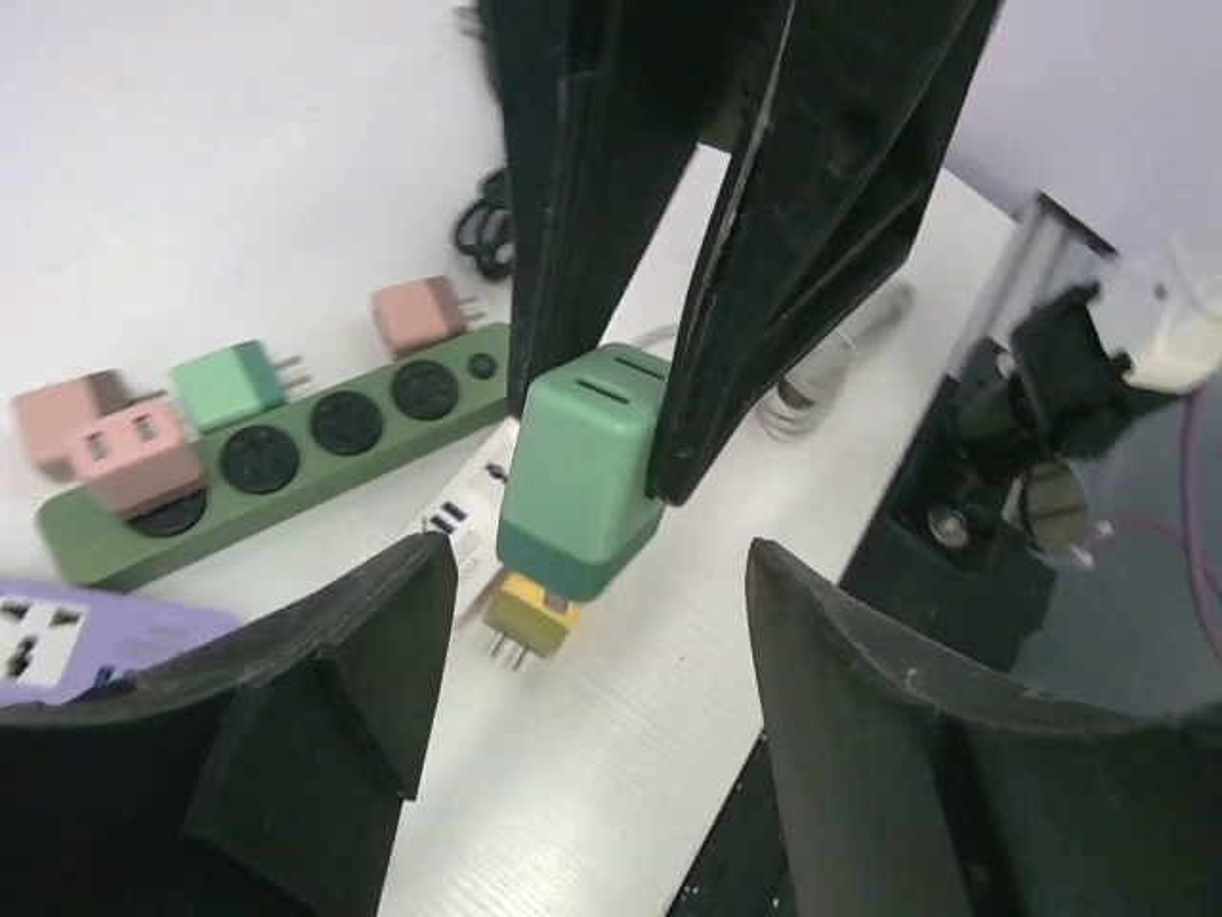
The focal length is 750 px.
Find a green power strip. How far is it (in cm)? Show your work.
Position in the image: (294, 457)
Opposite edges: (267, 414), (306, 509)
Size in pixels = √((306 − 267)² + (509 − 414)²) = 103 px
Physical size ≈ 5.2 cm
Depth = focal length × physical size ÷ size in pixels = 750 × 5.2 ÷ 103 = 37.9 cm
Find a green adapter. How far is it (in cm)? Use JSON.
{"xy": [579, 516], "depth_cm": 15.0}
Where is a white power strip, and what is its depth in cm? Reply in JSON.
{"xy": [464, 511], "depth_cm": 38.2}
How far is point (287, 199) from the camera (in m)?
0.458
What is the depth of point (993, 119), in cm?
65.5
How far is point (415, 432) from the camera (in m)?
0.393
